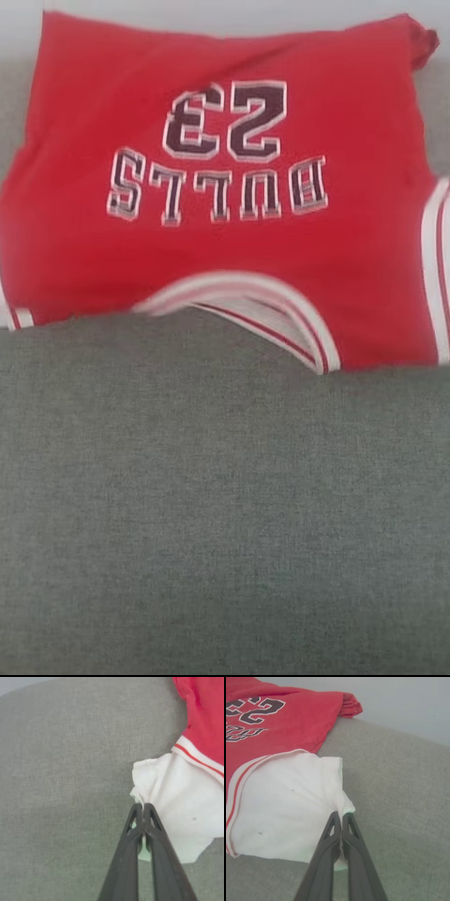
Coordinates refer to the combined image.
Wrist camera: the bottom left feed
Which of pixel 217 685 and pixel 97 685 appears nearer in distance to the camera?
pixel 217 685

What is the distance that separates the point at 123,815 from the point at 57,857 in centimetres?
8.9

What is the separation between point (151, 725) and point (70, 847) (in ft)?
0.595

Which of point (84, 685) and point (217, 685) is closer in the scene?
point (217, 685)

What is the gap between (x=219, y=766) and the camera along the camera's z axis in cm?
13.9

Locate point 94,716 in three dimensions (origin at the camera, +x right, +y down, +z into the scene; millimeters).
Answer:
(-24, -99, 214)

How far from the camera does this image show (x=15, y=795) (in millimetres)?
229

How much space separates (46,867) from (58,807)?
0.230 feet

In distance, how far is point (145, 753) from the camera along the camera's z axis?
18.8 centimetres

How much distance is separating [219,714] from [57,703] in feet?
0.705

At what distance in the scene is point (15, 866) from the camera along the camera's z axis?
202 millimetres

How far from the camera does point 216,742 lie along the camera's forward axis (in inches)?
5.76

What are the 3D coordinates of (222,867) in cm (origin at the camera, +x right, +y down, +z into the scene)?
(11.6, 8.5, 14.2)

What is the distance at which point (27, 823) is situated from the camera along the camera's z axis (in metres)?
0.214

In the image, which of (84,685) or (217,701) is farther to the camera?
(84,685)

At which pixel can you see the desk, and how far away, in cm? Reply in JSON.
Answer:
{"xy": [39, 786], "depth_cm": 22.4}

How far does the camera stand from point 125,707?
0.204m

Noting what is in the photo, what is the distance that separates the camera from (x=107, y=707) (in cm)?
21.0
